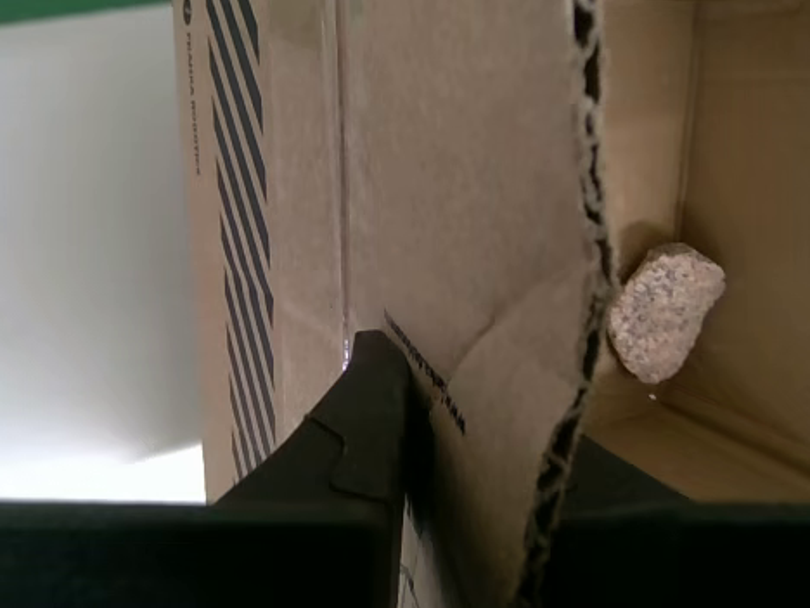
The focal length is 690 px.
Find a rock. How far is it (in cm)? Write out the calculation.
Position in the image: (653, 321)
Edges: (628, 367), (695, 252)
Size in the image = √((695 − 628)² + (367 − 252)²) = 133 px
True size ≈ 6.2 cm
Depth = focal length × true size ÷ size in the image = 690 × 6.2 ÷ 133 = 32.2 cm
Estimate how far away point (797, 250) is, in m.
0.286
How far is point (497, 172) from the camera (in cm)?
7.2
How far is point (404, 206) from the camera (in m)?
0.093
